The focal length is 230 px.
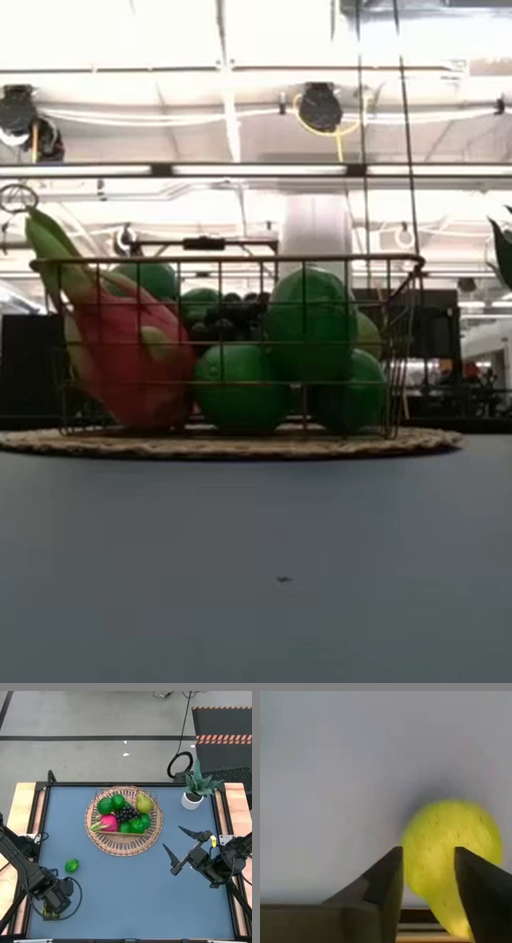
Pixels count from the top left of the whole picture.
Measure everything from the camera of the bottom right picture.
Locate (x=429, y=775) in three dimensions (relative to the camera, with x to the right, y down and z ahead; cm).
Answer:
(3.7, -3.5, 19.0)

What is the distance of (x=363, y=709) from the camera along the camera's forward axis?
0.539 ft

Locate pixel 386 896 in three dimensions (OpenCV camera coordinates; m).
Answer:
(0.000, 0.024, 0.068)

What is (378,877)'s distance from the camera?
7.4cm

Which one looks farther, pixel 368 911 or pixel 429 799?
pixel 429 799

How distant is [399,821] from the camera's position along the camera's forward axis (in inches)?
8.11

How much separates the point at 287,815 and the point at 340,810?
0.141ft

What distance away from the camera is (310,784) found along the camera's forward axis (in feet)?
0.609

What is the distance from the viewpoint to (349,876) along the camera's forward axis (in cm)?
22.9

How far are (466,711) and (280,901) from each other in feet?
0.803

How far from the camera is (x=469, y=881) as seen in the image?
83 millimetres

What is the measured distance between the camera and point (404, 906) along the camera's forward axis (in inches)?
9.92

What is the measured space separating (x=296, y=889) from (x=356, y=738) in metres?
0.156

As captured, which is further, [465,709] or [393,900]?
[465,709]

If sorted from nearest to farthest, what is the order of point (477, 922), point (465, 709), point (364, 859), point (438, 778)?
point (477, 922)
point (465, 709)
point (438, 778)
point (364, 859)

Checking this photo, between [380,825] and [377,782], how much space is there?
1.58 inches

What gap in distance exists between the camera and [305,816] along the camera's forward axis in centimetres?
19.7
